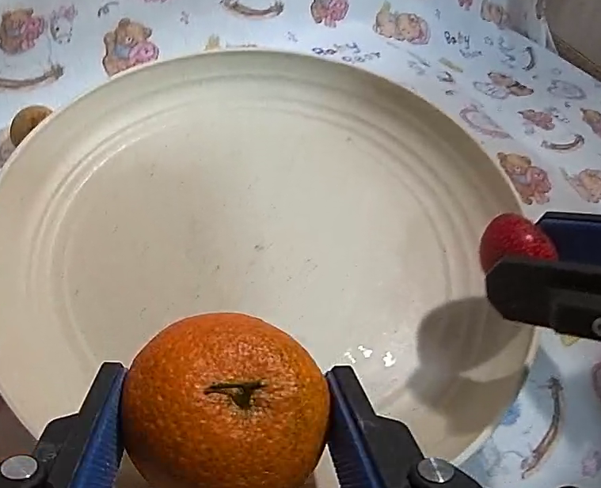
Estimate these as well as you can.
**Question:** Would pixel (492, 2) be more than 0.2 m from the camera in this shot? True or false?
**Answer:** true

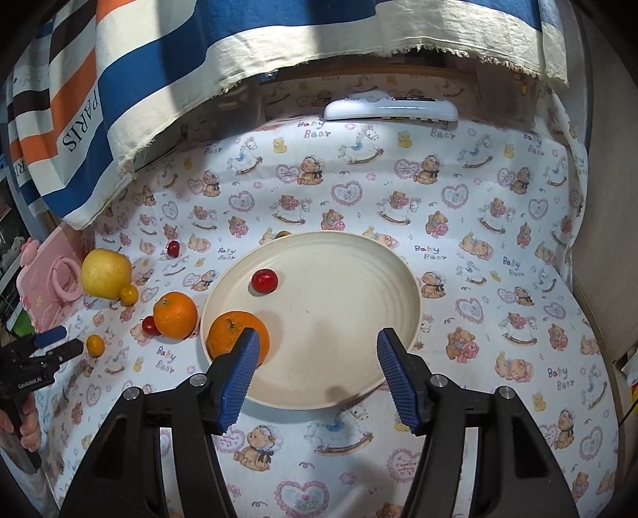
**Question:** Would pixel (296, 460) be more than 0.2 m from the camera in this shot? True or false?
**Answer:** false

